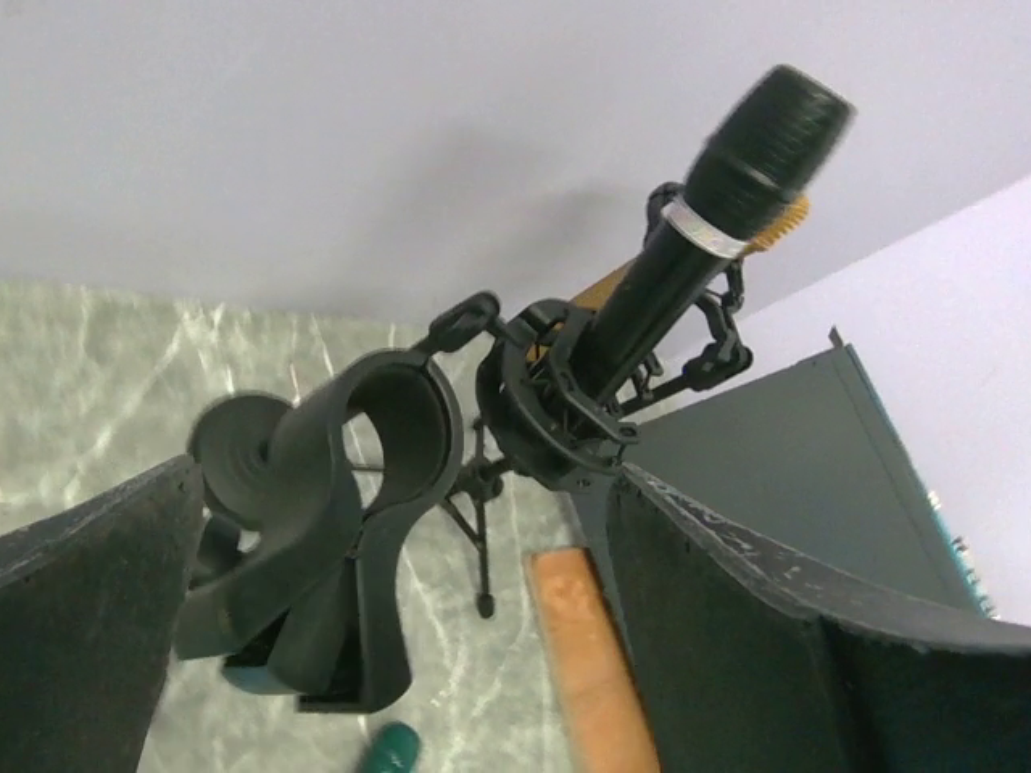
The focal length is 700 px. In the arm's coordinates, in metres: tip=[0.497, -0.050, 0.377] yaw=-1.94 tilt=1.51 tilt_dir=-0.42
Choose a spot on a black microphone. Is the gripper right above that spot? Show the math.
Black microphone: at (774, 140)
Where the gripper would land: (309, 533)
Error right in the picture ≈ 0.128 m
Error up in the picture ≈ 0.162 m
Picture right, in the arm's axes = (cos(yaw), sin(yaw)) = (cos(-1.94), sin(-1.94)) = (-0.361, -0.933)
Picture up, in the arm's axes = (-sin(yaw), cos(yaw)) = (0.933, -0.361)
Move = error right × picture right + error up × picture up = 0.128 × (-0.361, -0.933) + 0.162 × (0.933, -0.361) = (0.105, -0.178) m
Goal = tip + move = (0.497, -0.050) + (0.105, -0.178) = (0.602, -0.228) m
Distance to move = √(0.105² + (-0.178)²) = 0.207 m
Lined up (within 0.02 m)? 0.207 ≥ 0.02, so no
